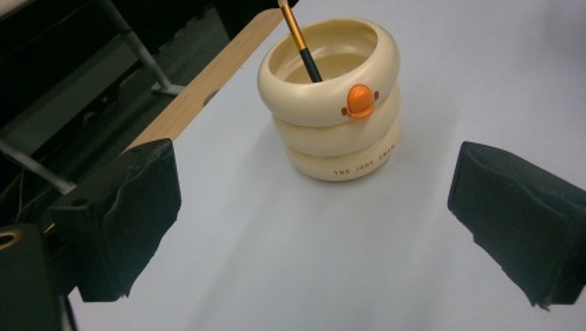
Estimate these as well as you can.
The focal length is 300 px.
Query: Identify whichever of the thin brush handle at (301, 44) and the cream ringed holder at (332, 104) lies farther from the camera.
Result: The thin brush handle.
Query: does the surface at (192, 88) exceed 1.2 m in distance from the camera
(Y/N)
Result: N.
